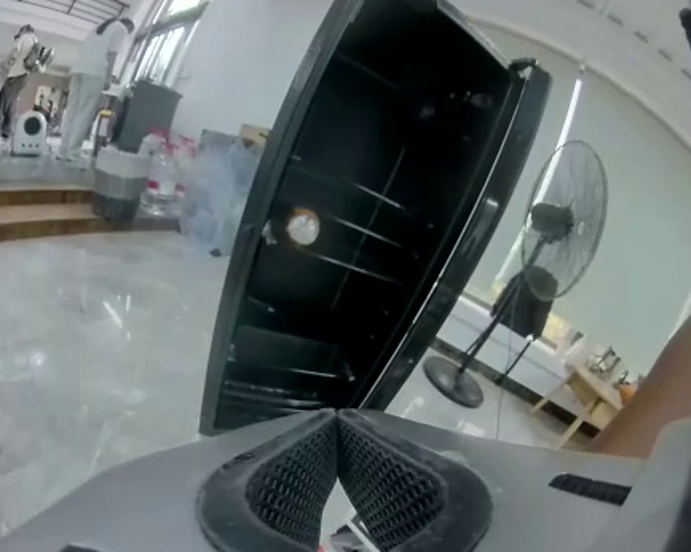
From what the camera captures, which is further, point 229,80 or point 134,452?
point 229,80

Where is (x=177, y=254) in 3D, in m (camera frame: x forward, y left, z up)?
(1.344, 1.069, 0.150)

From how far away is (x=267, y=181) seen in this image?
0.316m

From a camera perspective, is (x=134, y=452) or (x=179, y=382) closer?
(x=134, y=452)

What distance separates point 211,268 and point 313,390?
1.125 meters

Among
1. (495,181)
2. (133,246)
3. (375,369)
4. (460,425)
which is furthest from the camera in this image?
(133,246)

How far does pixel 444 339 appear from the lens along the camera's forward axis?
1.548 m

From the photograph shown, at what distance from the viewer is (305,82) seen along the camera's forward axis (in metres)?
0.279

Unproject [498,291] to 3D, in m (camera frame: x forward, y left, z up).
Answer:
(1.689, -1.175, -0.105)

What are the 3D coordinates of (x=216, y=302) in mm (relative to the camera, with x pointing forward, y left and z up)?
(1069, 625, -124)

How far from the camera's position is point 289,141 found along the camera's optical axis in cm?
30.3

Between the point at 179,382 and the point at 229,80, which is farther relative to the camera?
the point at 229,80

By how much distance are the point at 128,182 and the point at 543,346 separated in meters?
2.911

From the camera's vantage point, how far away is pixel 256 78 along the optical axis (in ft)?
6.121

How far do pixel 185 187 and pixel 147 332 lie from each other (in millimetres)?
1411

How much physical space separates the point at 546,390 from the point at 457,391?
86.9 cm

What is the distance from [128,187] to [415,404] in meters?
2.079

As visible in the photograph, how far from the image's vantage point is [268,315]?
661 millimetres

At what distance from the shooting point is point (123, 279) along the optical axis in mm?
869

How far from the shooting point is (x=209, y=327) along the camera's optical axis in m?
0.883

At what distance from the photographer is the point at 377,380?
1.742 feet

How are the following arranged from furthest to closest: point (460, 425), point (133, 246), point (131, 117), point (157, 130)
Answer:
1. point (157, 130)
2. point (131, 117)
3. point (133, 246)
4. point (460, 425)

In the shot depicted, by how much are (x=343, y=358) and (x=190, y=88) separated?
11.210ft
